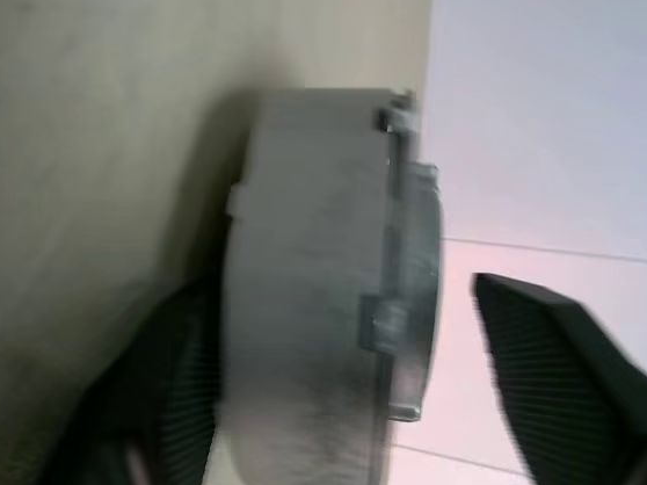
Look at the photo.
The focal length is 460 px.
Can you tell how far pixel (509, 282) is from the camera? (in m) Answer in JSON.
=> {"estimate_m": 0.095}
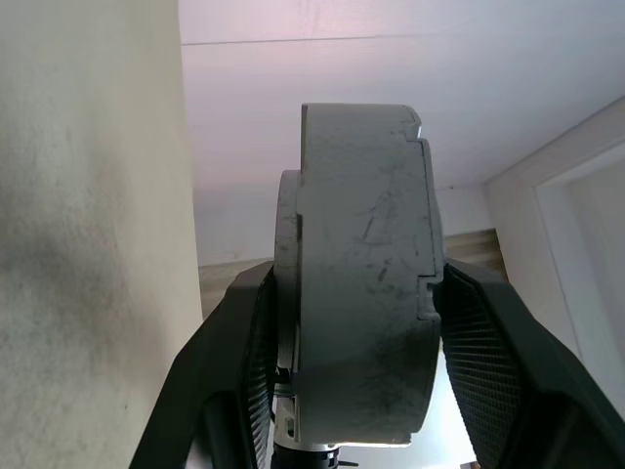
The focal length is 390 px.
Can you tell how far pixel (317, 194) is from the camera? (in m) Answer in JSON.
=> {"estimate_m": 0.089}
